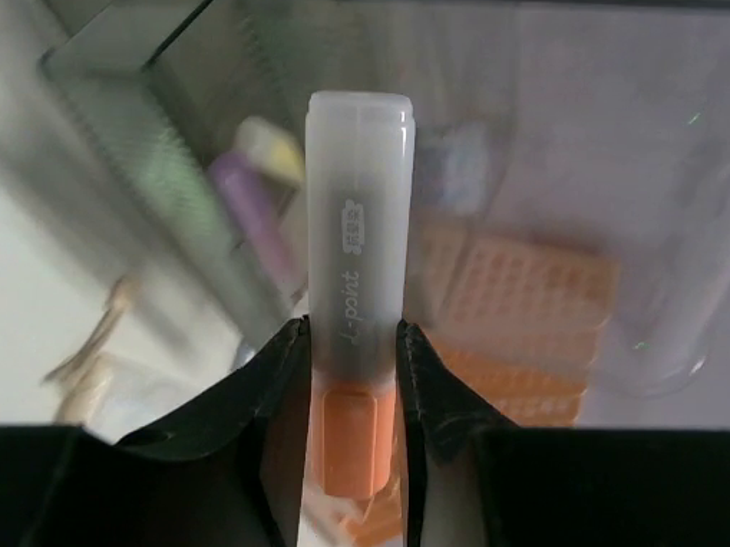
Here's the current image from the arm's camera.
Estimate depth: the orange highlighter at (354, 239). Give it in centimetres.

Depth: 12.8 cm.

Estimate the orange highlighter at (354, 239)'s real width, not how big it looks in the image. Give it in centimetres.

Just about 2.2 cm.

